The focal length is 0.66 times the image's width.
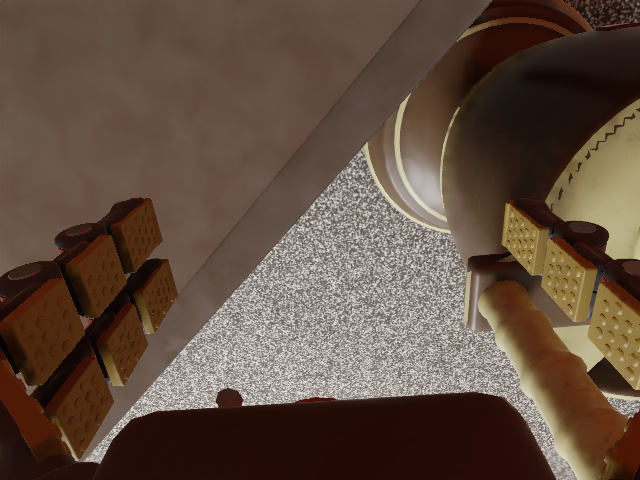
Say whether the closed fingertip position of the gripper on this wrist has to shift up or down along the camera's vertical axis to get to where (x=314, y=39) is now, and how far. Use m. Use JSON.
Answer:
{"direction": "up", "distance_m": 0.135}

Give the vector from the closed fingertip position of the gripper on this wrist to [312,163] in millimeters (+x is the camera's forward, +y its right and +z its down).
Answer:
(160, -10, -57)

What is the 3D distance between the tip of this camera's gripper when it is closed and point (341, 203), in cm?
101.6

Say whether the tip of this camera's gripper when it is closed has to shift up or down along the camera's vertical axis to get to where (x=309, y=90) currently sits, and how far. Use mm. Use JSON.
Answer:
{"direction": "up", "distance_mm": 105}

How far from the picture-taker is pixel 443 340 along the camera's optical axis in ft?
4.549

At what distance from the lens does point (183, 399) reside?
59.26 inches

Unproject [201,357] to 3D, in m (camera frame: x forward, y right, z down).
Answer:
(1.421, -0.393, 0.390)

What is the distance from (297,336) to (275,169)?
1.112m

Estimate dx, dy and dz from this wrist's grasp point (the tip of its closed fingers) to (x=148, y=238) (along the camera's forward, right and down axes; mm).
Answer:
(-12, -67, 1)

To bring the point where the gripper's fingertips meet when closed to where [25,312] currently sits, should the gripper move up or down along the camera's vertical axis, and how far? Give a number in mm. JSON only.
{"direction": "down", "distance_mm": 18}

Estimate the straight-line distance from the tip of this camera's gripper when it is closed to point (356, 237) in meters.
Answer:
1.060

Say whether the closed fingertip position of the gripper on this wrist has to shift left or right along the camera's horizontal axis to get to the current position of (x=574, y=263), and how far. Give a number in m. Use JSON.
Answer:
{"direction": "right", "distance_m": 0.066}

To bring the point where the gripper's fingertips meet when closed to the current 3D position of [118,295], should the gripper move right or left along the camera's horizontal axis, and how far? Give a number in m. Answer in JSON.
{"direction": "left", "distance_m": 0.074}

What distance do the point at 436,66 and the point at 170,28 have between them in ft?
2.171

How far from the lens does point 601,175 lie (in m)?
0.371

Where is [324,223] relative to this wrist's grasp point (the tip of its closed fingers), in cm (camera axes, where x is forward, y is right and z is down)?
(103.6, 0.8, -4.5)

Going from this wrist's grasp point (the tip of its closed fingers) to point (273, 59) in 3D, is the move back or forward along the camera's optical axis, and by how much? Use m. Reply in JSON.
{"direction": "forward", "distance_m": 0.129}

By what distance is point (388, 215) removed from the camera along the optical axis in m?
1.194

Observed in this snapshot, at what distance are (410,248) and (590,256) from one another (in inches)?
44.73

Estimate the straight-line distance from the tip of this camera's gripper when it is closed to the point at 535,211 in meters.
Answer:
0.073
